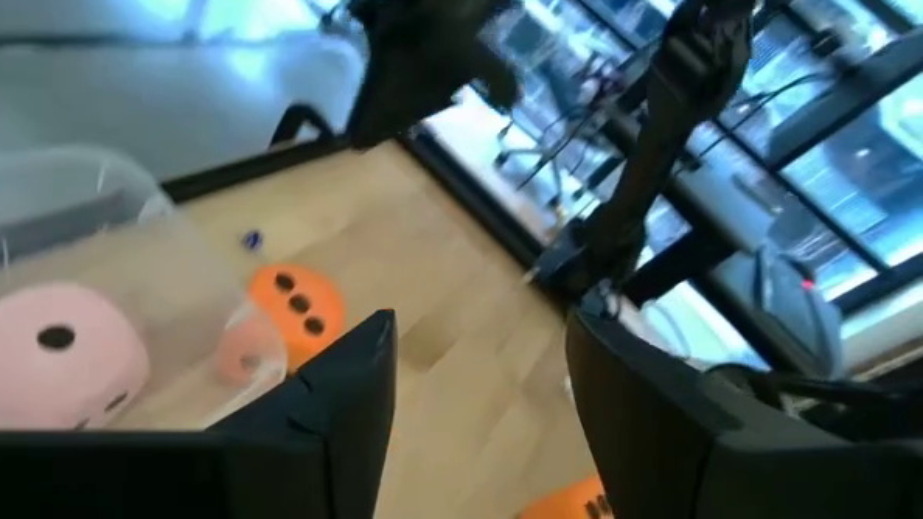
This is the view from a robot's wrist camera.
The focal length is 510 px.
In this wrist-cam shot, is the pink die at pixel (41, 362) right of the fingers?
Nope
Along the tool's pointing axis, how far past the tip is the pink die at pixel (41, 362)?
136mm
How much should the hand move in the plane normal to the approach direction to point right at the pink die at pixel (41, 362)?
223mm left / 98mm down
